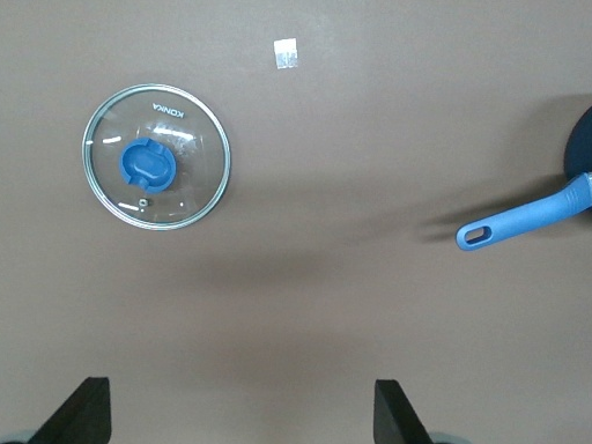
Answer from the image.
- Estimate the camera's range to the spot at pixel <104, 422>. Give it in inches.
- 5.7 in.
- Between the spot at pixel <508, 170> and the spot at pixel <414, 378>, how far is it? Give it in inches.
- 11.8 in.
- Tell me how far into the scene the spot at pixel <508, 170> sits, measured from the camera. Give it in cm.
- 55.3 cm.
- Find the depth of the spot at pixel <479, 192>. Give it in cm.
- 55.8 cm.
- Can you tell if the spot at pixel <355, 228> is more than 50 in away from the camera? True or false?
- False.
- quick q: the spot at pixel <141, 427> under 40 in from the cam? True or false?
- True.
